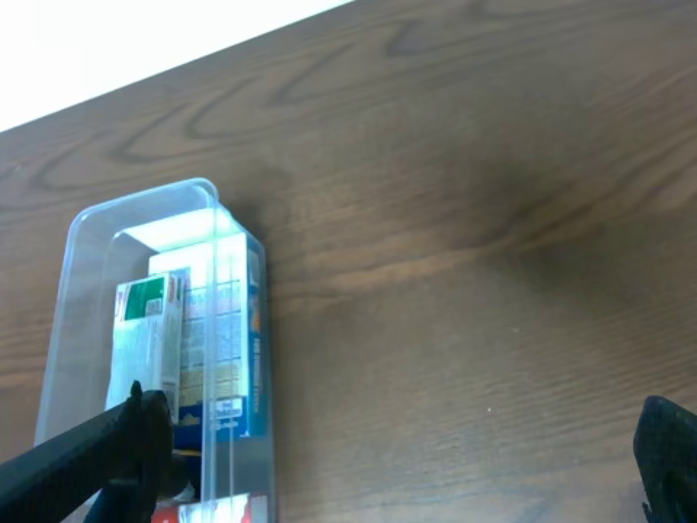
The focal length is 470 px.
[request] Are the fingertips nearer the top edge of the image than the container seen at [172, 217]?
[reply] no
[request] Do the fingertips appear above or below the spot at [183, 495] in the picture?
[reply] above
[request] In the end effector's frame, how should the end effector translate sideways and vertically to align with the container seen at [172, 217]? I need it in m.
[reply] left by 0.194 meters / down by 0.059 meters
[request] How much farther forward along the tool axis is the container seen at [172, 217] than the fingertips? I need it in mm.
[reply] ~297 millimeters
